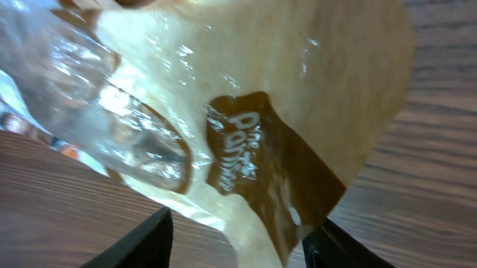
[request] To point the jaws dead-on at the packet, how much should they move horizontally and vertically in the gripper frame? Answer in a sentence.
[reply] Aiming the tool tip at the packet without moving forward requires 0.5 centimeters left and 3.4 centimeters up.
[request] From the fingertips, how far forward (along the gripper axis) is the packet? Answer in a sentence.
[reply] The approach-axis offset between the TCP and the packet is 5.3 centimeters.
